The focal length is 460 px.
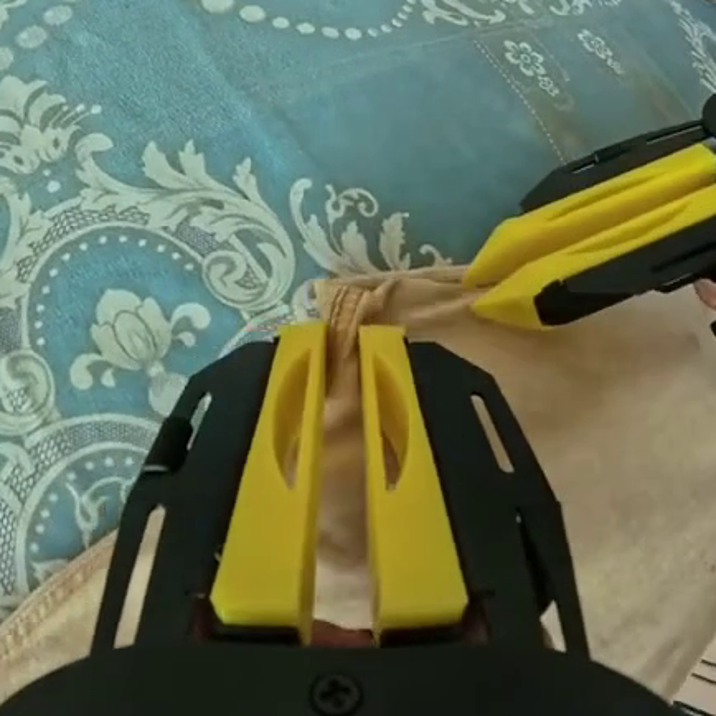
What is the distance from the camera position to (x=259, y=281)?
36.0 centimetres

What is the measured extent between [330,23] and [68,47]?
27.9cm

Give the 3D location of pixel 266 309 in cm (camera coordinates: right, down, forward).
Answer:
(-7.2, -3.8, 35.7)

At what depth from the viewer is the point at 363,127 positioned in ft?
1.365

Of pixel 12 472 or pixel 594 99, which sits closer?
pixel 12 472

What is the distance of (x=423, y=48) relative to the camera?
1.520 feet

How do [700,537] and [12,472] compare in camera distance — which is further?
[700,537]

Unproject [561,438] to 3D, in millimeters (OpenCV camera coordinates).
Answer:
(179, 70, 383)

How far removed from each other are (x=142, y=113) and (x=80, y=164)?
74mm

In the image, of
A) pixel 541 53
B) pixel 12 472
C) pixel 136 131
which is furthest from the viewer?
pixel 541 53

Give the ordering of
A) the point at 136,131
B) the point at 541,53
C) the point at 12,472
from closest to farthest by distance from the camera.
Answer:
the point at 12,472 < the point at 136,131 < the point at 541,53

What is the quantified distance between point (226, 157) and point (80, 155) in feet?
0.425

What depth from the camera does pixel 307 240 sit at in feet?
1.241

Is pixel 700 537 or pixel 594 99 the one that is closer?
pixel 700 537

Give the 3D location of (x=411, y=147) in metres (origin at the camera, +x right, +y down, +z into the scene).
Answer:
(0.054, -0.208, 0.429)

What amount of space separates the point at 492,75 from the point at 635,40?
1.458 ft

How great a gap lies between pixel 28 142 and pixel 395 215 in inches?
13.34

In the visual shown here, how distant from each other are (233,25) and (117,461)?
430 mm

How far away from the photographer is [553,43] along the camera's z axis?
0.548 metres

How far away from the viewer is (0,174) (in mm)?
304

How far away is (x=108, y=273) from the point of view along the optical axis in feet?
1.061

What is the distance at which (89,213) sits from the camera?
326 millimetres

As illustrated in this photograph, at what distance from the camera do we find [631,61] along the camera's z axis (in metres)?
0.610
